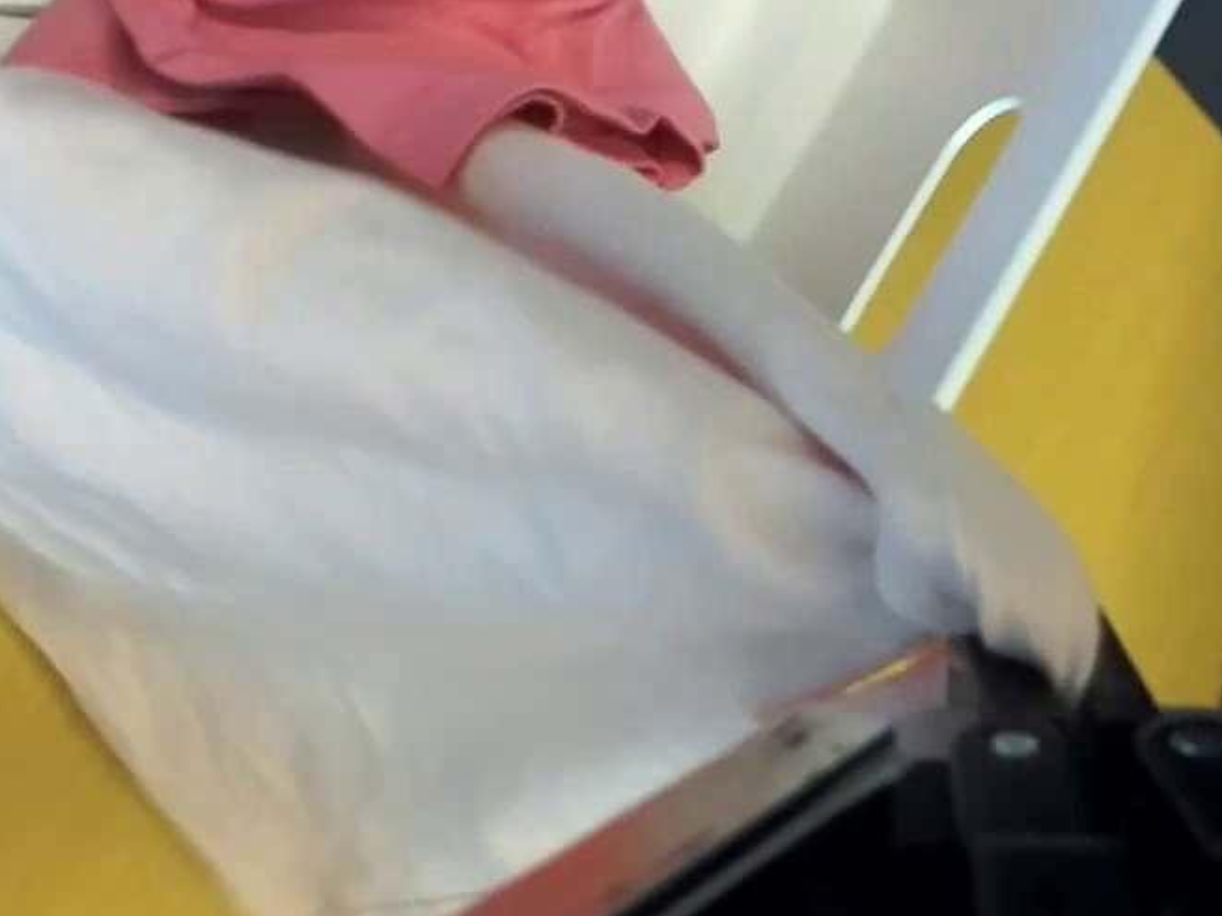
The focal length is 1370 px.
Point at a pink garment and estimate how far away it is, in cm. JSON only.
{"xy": [424, 4], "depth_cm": 35.3}
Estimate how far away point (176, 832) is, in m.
0.408
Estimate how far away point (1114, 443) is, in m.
0.578
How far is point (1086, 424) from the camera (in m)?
0.570
